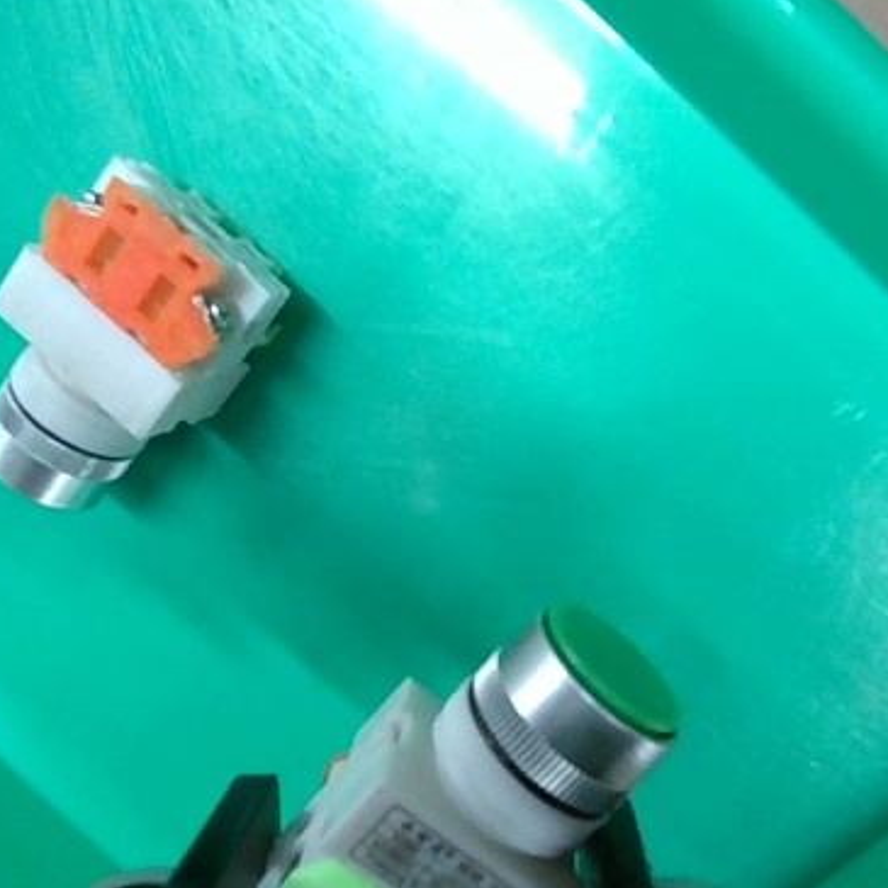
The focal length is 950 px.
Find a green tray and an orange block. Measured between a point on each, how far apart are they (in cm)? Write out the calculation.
Green tray: at (723, 329), depth ≈ 17.1 cm
Orange block: at (127, 341), depth ≈ 15.9 cm
Gap in the image plane ≈ 10.4 cm
Depth gap = 17.1 - 15.9 = 1.2 cm
Straight-line distance = √(gap in the image plane² + depth gap²) = √(10.4² + 1.2²) = 10.5 cm
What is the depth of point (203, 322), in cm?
15.8
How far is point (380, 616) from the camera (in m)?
0.197
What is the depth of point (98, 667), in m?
0.214
